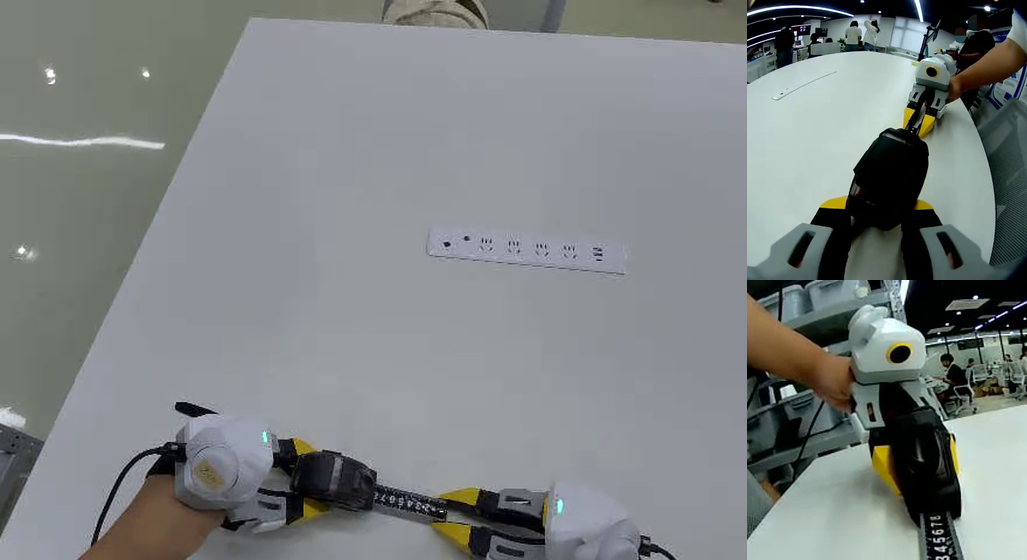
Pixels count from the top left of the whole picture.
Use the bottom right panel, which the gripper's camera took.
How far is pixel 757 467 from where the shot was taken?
111.7 cm

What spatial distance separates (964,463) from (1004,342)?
6.084 metres

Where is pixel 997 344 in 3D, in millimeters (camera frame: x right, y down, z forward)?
(2501, -1906, 5511)

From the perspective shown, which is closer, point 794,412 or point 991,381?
point 794,412

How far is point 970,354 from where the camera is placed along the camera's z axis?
18.424ft

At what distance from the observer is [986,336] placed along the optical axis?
5.625m

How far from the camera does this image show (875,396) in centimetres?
28.1

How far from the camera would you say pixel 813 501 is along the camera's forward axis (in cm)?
31.1

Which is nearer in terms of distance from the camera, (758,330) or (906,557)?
(906,557)

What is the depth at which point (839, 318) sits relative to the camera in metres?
1.081

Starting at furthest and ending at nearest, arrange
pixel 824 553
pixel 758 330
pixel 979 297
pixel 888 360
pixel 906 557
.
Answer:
pixel 979 297
pixel 758 330
pixel 888 360
pixel 824 553
pixel 906 557

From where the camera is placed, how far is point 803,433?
4.190 ft

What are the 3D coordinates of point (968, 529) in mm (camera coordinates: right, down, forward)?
(57, 78, 163)

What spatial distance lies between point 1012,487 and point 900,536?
0.110m

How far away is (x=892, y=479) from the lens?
0.225 metres

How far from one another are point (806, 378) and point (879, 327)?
13.3 cm

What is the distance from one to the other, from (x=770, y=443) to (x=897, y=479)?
132.0 centimetres
